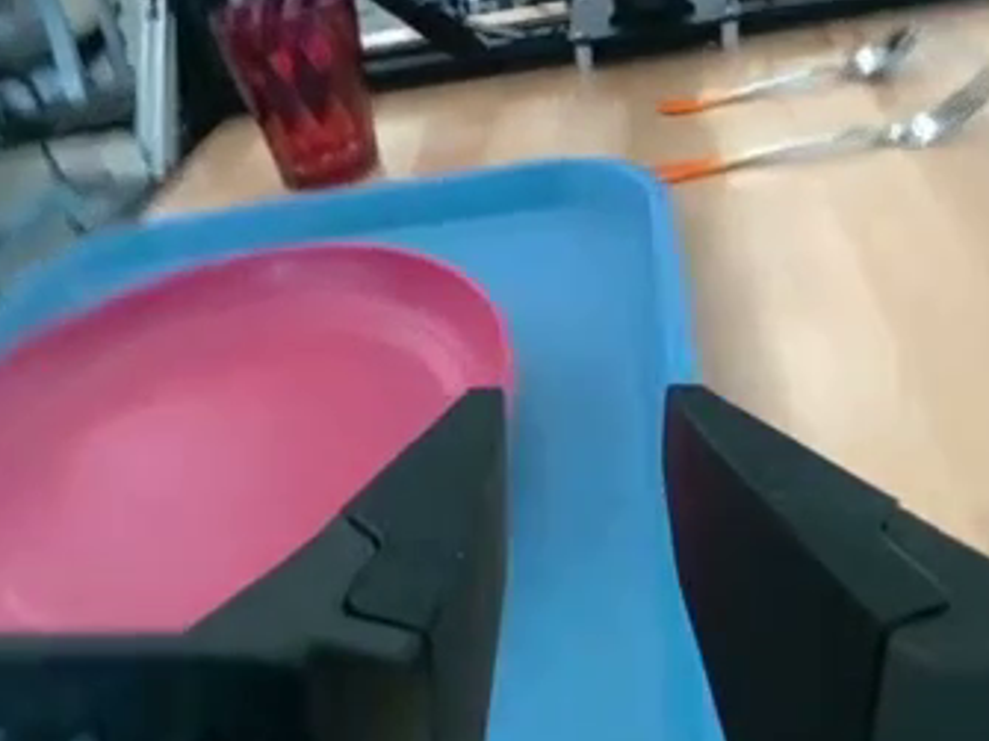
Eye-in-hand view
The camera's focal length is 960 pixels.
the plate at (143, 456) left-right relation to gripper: Left
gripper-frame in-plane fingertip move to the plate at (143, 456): 16 centimeters to the left, then 15 centimeters down
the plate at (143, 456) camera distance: 38 centimeters
